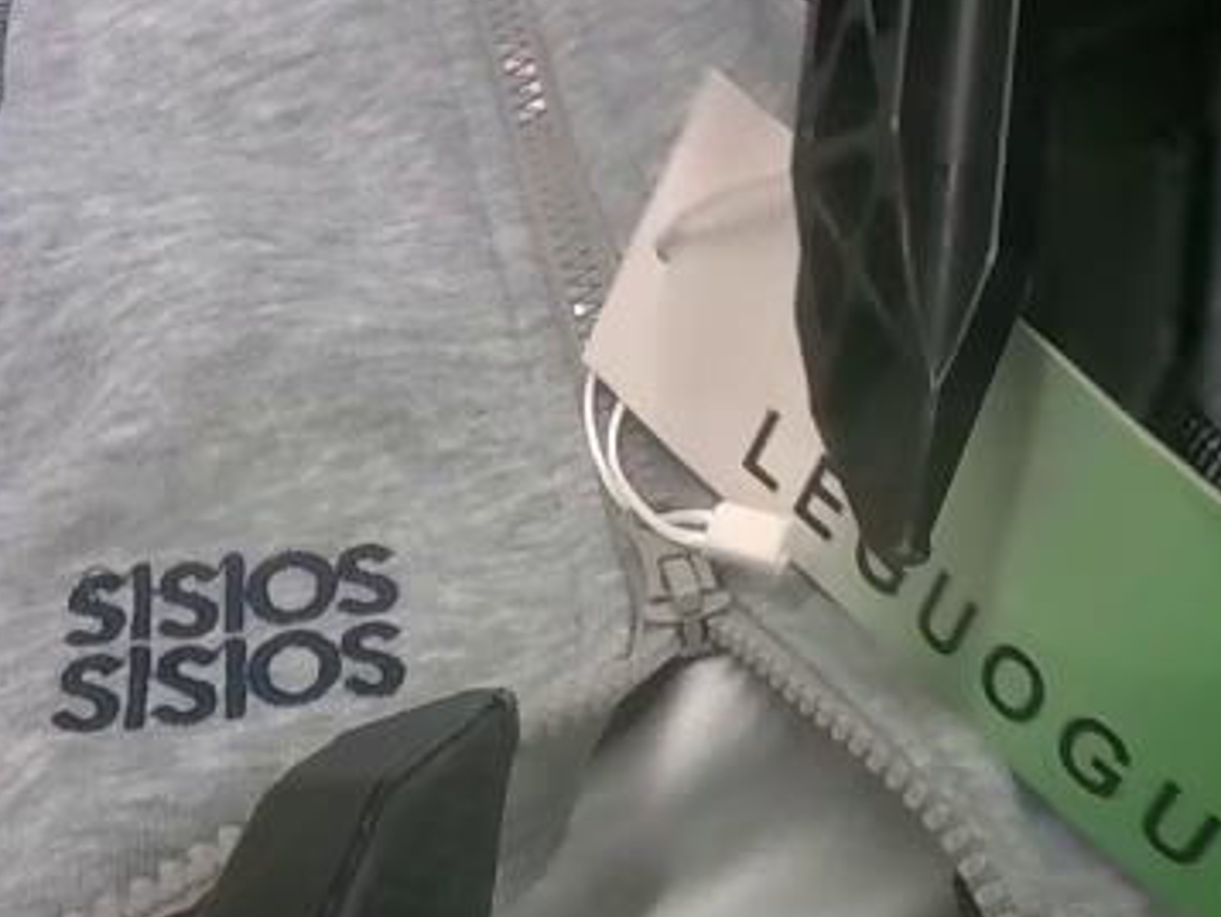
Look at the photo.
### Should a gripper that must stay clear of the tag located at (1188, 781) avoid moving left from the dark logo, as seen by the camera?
no

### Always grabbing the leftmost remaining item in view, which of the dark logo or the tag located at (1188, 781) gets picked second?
the tag

